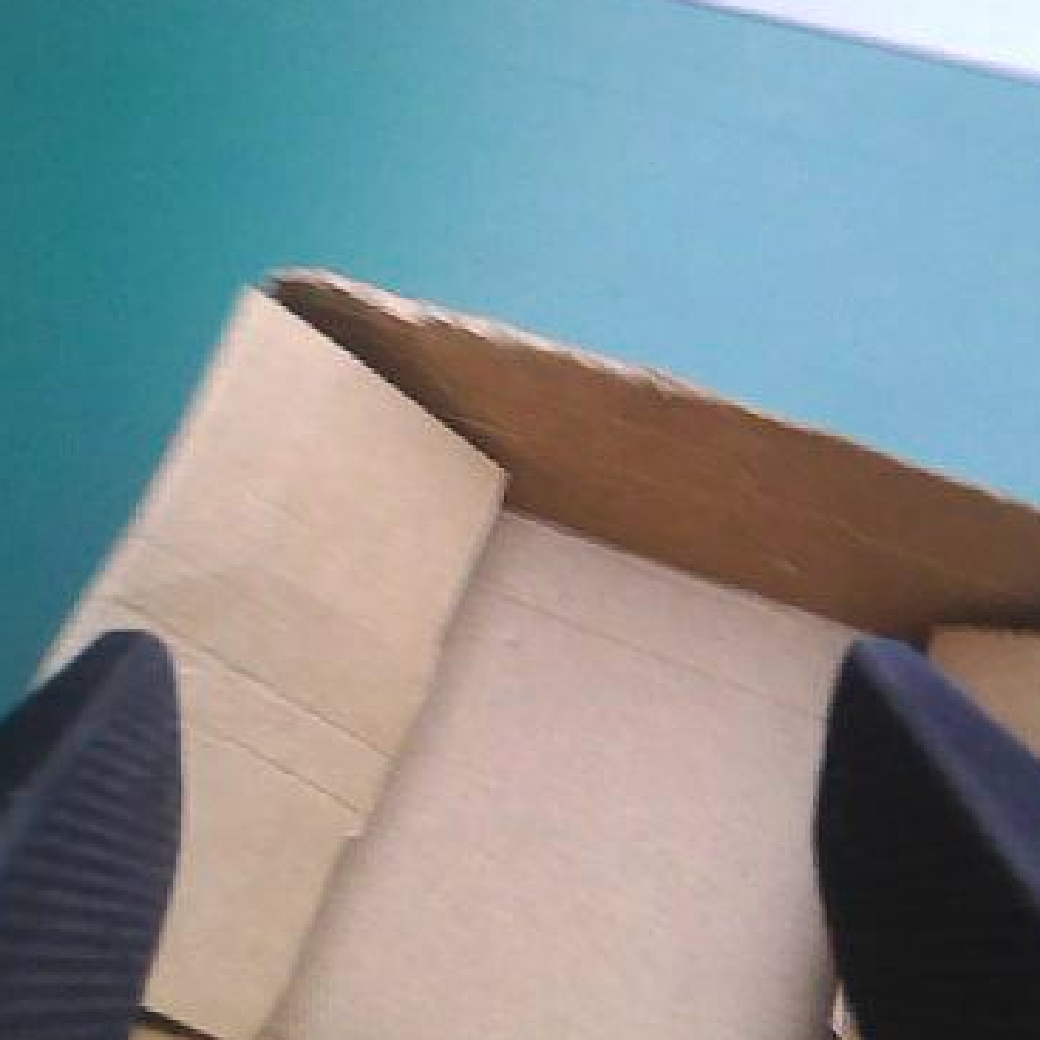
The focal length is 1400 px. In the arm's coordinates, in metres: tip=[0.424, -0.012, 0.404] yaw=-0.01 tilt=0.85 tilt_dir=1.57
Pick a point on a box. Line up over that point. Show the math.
Box: pixel (505, 602)
Going straight down, the gripper lands at: (481, 1003)
Gap right in the image ≈ 0.006 m
Gap up in the image ≈ 0.119 m
Image right, in the arm's axes = (cos(yaw), sin(yaw)) = (cos(-0.01), sin(-0.01)) = (1.000, -0.010)
Image up, in the arm's axes = (-sin(yaw), cos(yaw)) = (0.010, 1.000)
Move = gap right × image right + gap up × image up = 0.006 × (1.000, -0.010) + 0.119 × (0.010, 1.000) = (0.007, 0.119) m
New position = tip + move = (0.424, -0.012) + (0.007, 0.119) = (0.431, 0.107) m
Distance to move = √(0.007² + 0.119²) = 0.119 m
Lined up already (within 0.02 m)? 0.119 ≥ 0.02, so no
